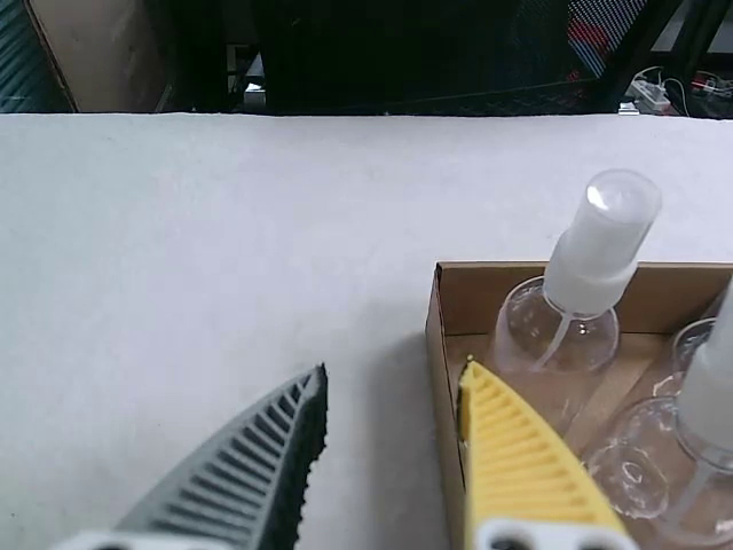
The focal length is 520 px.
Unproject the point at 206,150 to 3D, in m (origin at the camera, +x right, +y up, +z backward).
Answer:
(-0.128, 0.101, -0.412)

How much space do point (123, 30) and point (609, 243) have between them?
1.41 m

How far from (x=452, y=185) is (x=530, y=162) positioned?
0.07 m

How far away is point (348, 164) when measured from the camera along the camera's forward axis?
402 mm

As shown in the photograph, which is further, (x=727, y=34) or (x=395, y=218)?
(x=727, y=34)

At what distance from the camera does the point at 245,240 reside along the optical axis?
1.119ft

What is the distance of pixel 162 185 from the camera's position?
1.252 ft

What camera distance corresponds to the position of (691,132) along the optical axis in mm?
441

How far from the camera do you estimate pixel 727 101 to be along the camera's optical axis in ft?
6.07

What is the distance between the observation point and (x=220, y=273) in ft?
1.05

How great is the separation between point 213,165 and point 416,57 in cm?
32.0

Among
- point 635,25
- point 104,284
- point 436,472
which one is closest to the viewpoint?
point 436,472

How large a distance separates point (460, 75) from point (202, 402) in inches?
20.46

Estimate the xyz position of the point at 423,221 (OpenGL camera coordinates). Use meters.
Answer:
(0.038, 0.038, -0.356)

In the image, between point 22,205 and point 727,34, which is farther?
point 727,34

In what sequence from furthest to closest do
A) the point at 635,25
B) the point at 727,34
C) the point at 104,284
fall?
1. the point at 727,34
2. the point at 635,25
3. the point at 104,284

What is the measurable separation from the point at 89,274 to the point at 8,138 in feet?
0.65

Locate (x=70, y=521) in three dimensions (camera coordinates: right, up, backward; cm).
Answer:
(-12.6, -10.4, -21.9)

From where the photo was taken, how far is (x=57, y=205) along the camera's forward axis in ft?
1.19

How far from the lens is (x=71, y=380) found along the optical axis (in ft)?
0.87

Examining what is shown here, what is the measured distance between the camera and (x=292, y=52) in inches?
24.40

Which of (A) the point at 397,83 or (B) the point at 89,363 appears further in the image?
(A) the point at 397,83

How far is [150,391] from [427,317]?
5.95 inches
